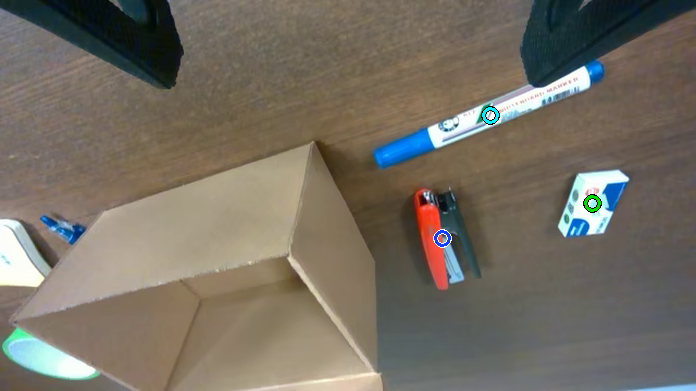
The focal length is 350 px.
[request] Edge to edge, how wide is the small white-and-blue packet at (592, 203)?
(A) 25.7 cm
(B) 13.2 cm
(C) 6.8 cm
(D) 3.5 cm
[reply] D
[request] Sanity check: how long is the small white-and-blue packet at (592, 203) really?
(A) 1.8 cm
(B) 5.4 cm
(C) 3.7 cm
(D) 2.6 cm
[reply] B
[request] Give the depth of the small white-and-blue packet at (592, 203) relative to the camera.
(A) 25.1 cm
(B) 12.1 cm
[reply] A
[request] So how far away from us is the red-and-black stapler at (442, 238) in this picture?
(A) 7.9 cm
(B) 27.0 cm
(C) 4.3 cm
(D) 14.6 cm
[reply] B
